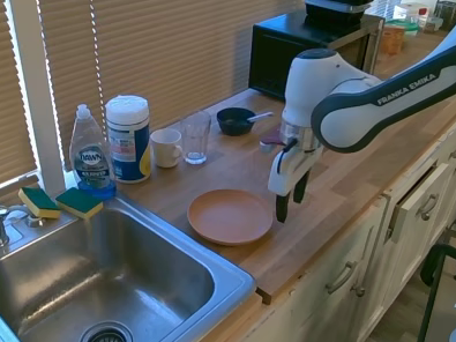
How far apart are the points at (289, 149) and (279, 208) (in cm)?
14.9
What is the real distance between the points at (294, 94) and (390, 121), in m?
0.18
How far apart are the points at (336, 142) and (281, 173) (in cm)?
14.2
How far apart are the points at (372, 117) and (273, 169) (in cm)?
21.3
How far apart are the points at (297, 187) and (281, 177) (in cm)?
17.3
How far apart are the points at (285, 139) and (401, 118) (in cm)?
23.1
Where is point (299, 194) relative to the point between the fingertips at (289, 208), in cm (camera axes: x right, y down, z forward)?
2.7, -2.8, 1.8
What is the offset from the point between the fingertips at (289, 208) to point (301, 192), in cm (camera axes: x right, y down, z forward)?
3.1, -3.4, 1.1
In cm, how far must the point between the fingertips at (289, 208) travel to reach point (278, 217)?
4.8
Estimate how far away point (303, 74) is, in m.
0.81
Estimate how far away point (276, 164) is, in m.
0.85
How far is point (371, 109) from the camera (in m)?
0.70
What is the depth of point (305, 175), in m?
0.98
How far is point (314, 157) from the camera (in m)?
0.96
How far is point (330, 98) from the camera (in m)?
0.73
